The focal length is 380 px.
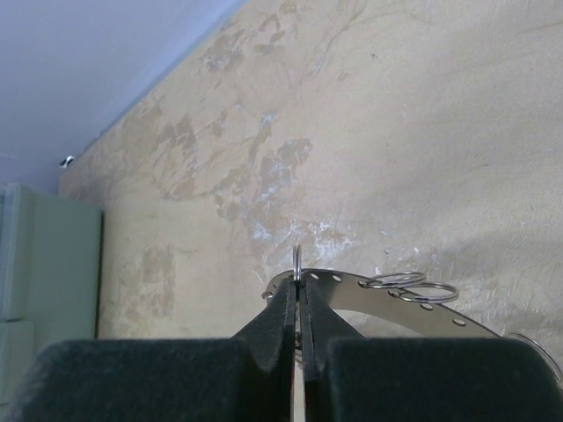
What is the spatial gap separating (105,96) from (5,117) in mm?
170

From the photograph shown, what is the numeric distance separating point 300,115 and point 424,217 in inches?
5.52

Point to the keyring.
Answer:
(428, 294)

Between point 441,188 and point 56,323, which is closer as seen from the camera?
point 441,188

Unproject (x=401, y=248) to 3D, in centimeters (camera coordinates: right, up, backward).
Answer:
(7.7, -2.4, -23.9)

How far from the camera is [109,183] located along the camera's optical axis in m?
0.577

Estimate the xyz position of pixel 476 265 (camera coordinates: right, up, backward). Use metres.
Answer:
(0.109, -0.031, -0.206)

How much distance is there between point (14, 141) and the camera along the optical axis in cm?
68.4

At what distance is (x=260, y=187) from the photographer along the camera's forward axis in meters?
0.341

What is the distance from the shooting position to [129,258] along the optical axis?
1.641 feet

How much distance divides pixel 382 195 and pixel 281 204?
0.095 metres

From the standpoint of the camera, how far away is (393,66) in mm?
261

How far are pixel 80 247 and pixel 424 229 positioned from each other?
1.556 feet

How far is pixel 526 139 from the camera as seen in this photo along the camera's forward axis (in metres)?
0.197

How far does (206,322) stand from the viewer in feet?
1.213

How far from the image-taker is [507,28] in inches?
8.30

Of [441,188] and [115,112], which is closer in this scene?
[441,188]

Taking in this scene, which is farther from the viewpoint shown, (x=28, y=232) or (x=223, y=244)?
(x=28, y=232)
